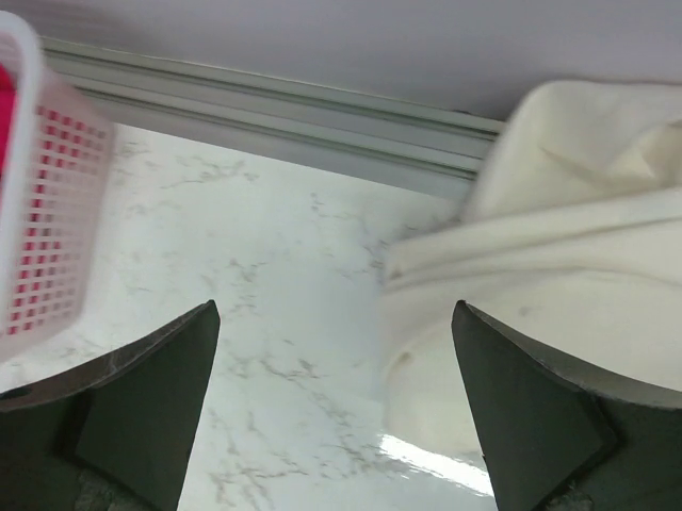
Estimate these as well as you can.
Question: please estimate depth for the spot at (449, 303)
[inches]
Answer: About 9.0 inches from the camera.

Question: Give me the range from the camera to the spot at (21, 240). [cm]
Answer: 27.5 centimetres.

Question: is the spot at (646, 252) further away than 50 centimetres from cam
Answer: No

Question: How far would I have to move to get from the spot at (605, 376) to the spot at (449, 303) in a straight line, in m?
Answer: About 0.145 metres.

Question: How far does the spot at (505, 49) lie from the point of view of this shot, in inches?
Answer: Depth: 8.4 inches.

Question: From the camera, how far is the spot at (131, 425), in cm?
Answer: About 8.8 centimetres.

